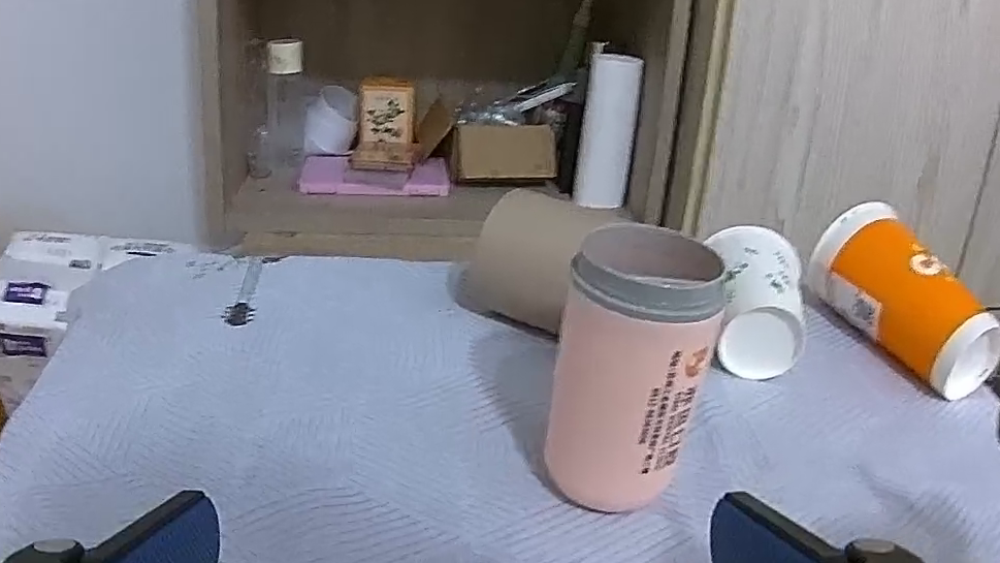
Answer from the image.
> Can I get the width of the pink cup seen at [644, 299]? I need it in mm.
~57 mm
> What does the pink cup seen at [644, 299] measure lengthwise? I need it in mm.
~120 mm
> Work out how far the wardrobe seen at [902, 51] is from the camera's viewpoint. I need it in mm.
~680 mm
